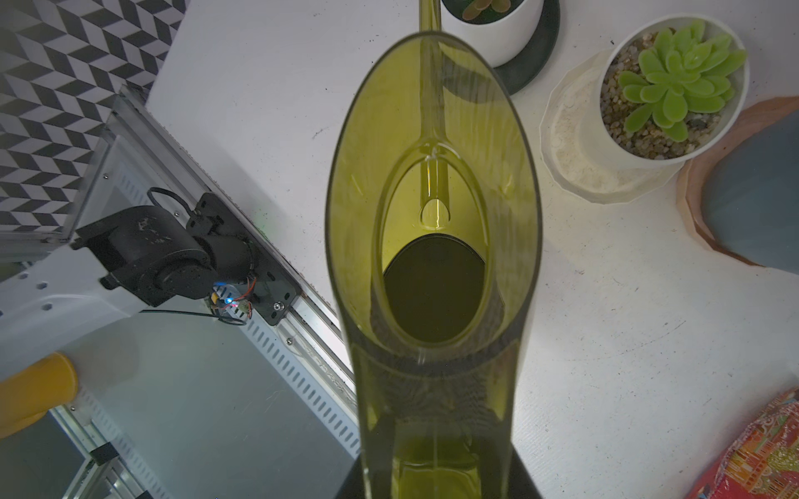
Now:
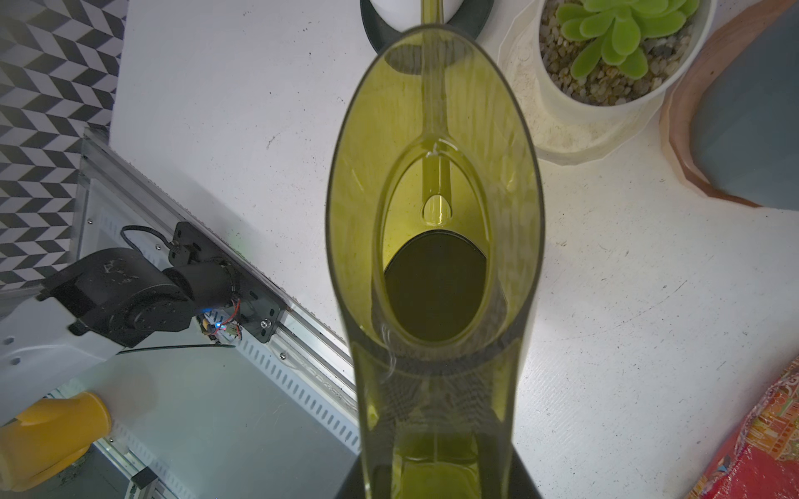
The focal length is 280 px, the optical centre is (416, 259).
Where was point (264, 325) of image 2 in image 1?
[277, 307]
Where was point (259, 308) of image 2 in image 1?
[274, 290]
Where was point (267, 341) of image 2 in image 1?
[276, 324]
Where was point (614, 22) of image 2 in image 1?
[666, 94]
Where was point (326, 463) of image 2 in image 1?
[315, 458]
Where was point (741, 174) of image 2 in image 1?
[747, 234]
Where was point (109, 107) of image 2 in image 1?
[152, 71]
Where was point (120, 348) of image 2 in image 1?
[144, 307]
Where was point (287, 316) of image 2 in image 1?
[301, 302]
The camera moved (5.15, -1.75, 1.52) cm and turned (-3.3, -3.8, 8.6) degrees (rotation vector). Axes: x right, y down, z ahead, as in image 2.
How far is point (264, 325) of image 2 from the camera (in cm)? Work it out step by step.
Same point in image 1: (277, 307)
Lens distortion: small
Corrected for the turn = (277, 307) rotated by (3.3, 3.8, -8.6) degrees = (308, 307)
Disparity in x = 308 - 264 = 44 px
Pixels from centre = 308 - 416 = -108 px
Depth = (focal length * move right - pixels from centre * move ahead) / disparity = (280 * 5.15 - (-108) * 1.52) / 44 = (1442 - (-164.16)) / 44 = 1606.16 / 44 = 36.5 cm
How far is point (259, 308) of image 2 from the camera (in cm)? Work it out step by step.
Same point in image 1: (274, 290)
Lens distortion: small
Corrected for the turn = (274, 290) rotated by (3.3, 3.8, -8.6) degrees = (302, 292)
Disparity in x = 302 - 259 = 43 px
Pixels from centre = 302 - 416 = -114 px
Depth = (focal length * move right - pixels from centre * move ahead) / disparity = (280 * 5.15 - (-114) * 1.52) / 43 = (1442 - (-173.28)) / 43 = 1615.28 / 43 = 37.6 cm
